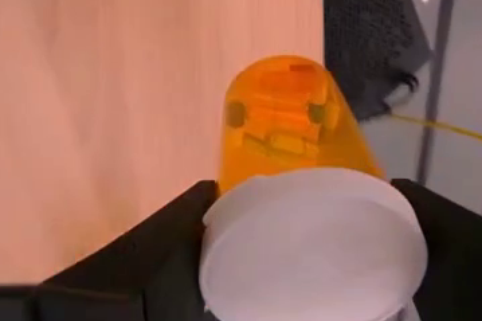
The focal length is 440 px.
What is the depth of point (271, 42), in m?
0.193
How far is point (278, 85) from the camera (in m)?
0.117
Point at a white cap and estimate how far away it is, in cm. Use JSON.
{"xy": [316, 253], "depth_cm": 8.2}
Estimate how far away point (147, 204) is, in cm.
20.5
